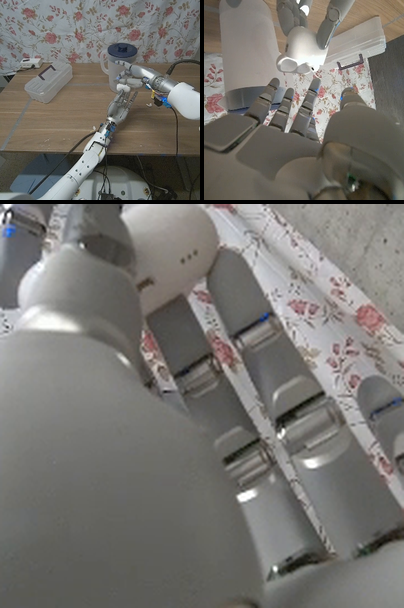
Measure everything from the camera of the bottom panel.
Prompt: What distance is pixel x=334, y=229 from the camera at, in millimeters? Number only.
Response: 1102

Prompt: How much distance separates the camera from pixel x=380, y=293, in millimeters? Number only.
Response: 1058

Prompt: Checking: how far is pixel x=360, y=325 from my camera right now, in millimeters? Number only.
Response: 927

Prompt: Please compute the straight-line distance between pixel x=349, y=298 and pixel x=334, y=229. Answer in millimeters. Number only.
Response: 220

Prompt: Pixel x=291, y=236 is how far from the camera, in millimeters? Number only.
Response: 1021

